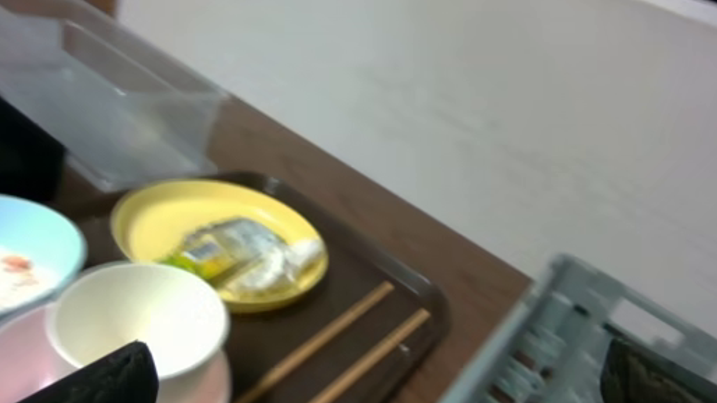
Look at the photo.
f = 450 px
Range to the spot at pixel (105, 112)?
approximately 0.420 m
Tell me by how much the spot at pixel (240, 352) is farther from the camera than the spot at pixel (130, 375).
approximately 0.230 m
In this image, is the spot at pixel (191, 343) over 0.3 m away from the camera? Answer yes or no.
no
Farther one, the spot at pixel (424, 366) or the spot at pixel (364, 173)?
the spot at pixel (364, 173)
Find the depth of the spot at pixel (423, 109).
approximately 0.646 m
